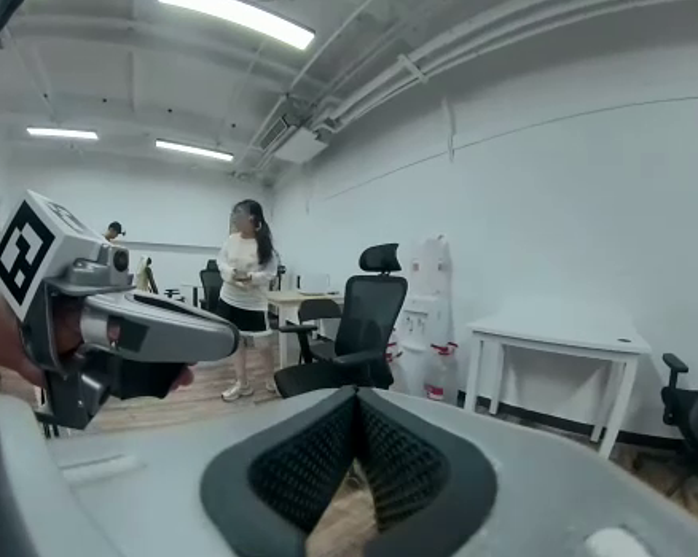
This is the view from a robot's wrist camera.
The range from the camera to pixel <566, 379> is 1.092 metres.
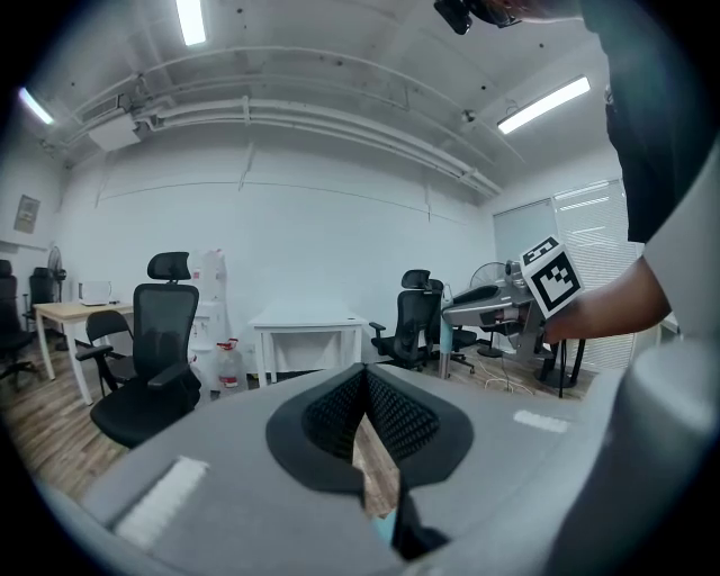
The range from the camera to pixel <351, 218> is 1.764 metres.
